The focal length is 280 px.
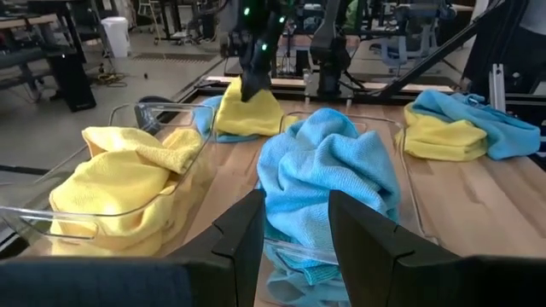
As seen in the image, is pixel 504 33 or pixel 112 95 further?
pixel 112 95

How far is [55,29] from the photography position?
316.8 centimetres

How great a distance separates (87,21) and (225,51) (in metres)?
4.454

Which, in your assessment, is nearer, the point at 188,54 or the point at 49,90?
the point at 49,90

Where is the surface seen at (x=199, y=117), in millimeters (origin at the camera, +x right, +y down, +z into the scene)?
(-161, -83, 588)

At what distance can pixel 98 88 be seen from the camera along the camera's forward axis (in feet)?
11.587

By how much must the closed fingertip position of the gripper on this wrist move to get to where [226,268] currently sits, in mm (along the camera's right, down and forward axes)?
(-19, 2, -58)

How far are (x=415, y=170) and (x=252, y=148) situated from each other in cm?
29.2

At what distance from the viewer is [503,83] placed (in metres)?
0.603

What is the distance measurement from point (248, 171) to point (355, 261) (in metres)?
0.399

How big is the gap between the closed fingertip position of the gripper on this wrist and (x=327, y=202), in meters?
0.151

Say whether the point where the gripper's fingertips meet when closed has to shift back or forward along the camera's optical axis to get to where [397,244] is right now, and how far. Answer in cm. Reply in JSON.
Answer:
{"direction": "back", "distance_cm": 4.5}

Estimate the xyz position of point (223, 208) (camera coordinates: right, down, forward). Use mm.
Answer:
(-74, 75, 397)

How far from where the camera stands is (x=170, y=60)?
4597mm

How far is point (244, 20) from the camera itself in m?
0.478

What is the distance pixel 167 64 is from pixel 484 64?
4.582 m

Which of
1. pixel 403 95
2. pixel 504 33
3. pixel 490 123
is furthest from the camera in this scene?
pixel 403 95

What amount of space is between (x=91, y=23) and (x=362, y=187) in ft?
16.034

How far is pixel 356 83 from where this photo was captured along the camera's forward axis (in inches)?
29.97

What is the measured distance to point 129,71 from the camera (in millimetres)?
4116

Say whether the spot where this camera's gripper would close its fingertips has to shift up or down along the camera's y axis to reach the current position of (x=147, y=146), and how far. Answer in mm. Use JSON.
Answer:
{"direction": "up", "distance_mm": 32}

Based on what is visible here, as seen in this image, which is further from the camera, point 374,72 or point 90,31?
point 90,31

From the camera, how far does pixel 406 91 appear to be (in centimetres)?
74.5

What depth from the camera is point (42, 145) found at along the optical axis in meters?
2.321

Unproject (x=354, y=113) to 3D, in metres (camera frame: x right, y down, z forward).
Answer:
(0.193, -0.103, 0.670)

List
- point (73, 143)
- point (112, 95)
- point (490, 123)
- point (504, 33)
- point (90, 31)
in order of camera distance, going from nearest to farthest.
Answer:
point (490, 123) → point (504, 33) → point (73, 143) → point (112, 95) → point (90, 31)

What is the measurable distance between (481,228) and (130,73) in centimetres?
453.8
